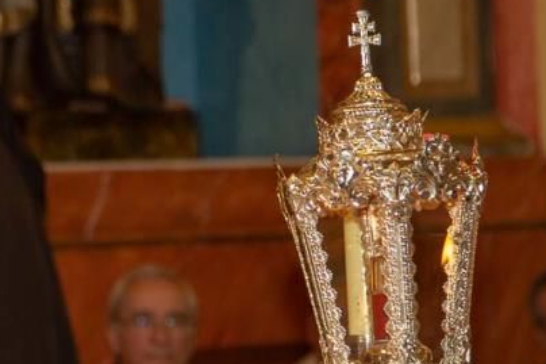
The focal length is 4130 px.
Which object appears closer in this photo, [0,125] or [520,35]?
[0,125]

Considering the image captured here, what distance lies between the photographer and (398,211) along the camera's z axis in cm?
485

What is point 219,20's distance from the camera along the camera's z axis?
47.7 feet

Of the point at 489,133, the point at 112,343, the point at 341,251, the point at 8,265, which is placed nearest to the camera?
the point at 341,251

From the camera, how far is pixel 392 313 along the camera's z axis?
16.0ft

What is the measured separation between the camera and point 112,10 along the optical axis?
1355 centimetres

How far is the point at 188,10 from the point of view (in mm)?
14934

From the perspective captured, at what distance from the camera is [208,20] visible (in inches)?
578

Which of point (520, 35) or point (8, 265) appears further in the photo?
point (520, 35)

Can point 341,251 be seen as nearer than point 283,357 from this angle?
Yes

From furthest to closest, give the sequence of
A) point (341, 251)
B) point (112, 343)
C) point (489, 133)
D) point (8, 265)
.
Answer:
1. point (489, 133)
2. point (112, 343)
3. point (8, 265)
4. point (341, 251)

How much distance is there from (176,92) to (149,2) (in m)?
1.06

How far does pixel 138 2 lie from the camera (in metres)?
13.8

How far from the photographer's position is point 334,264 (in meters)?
4.99

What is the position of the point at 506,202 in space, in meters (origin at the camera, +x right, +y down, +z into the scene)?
(0.73, 0.06, 13.00)

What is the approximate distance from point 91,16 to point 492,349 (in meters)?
1.88

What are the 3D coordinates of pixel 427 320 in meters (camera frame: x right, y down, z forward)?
(0.18, 0.16, 4.94)

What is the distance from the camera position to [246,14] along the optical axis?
14.2 m

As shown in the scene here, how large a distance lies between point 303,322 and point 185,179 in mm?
565

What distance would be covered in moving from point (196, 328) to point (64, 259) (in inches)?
17.0

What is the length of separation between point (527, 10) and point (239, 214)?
130 centimetres

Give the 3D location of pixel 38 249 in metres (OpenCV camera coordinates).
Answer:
(-0.46, 0.13, 8.18)

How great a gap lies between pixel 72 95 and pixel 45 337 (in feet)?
18.2
